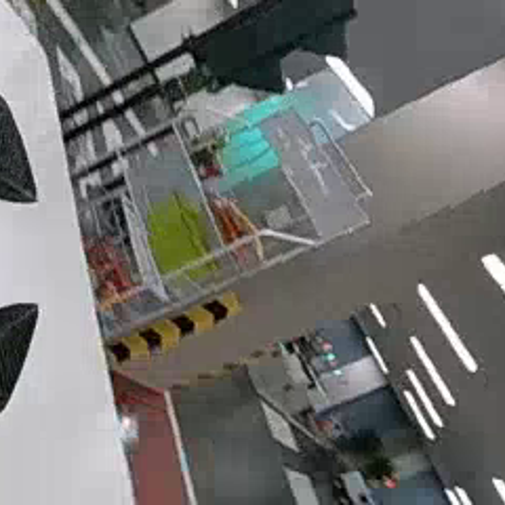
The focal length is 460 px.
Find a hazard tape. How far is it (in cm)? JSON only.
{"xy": [156, 339], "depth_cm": 244.2}
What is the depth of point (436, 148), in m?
2.277
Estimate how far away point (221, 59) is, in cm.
218.6
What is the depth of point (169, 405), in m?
3.150
